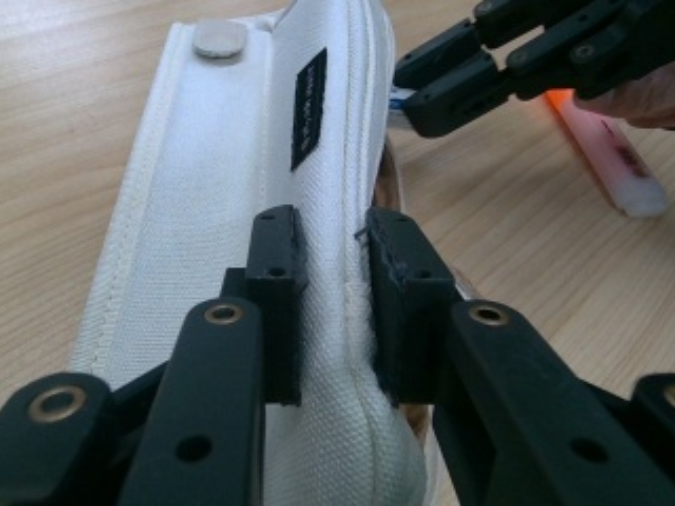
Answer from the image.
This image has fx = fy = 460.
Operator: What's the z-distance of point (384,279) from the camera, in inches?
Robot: Approximately 3.7in.
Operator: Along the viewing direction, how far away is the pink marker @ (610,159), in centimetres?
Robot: I'd estimate 26.2cm.
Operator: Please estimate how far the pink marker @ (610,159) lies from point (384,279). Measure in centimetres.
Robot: Estimated: 22.7cm.
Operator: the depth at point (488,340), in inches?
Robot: It's about 2.8in away.
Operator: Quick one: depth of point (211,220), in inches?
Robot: The depth is 7.1in.
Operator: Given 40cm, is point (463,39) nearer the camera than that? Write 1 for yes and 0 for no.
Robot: 1
